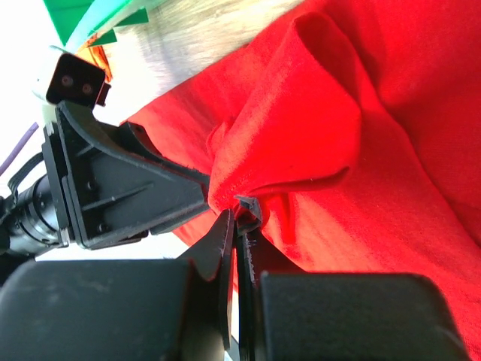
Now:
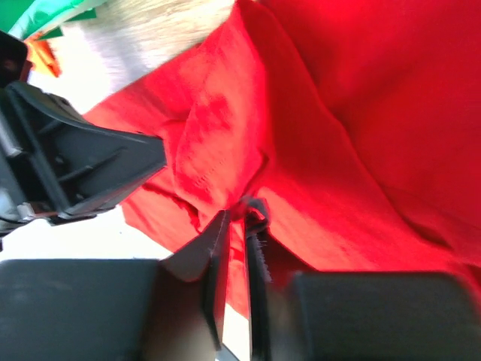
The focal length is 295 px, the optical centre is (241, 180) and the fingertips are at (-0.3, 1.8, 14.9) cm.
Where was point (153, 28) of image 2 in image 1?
[201, 30]
